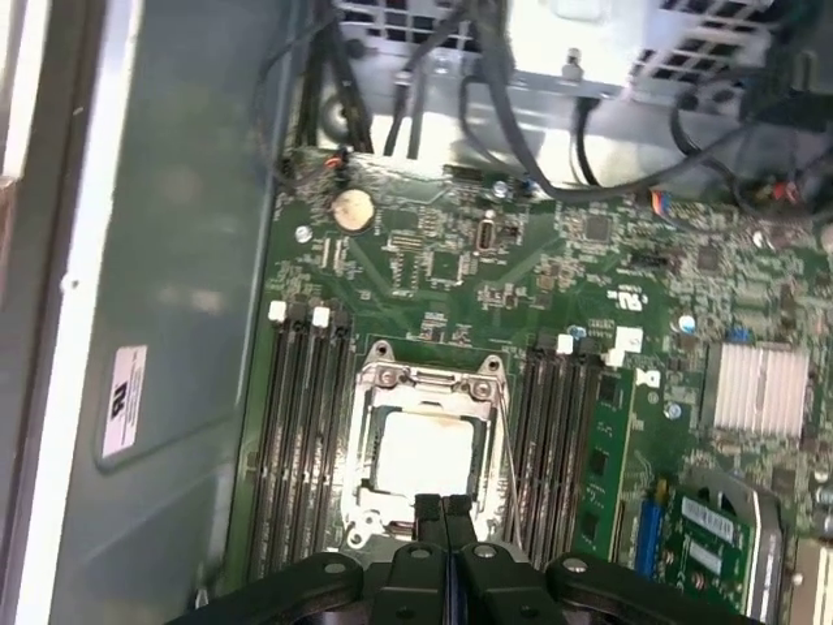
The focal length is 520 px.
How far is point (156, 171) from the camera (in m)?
0.15
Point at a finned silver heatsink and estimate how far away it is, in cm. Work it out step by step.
Position in the image: (756, 384)
Opposite edges: (705, 385), (805, 395)
Span in the image = sqrt((805 - 705)^2 + (395 - 385)^2) = 100 px
True span: about 4.7 cm
Depth = focal length * true span / span in the image = 520 * 4.7 / 100 = 24.4 cm
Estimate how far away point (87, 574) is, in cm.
14.0
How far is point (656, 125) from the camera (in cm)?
27.6
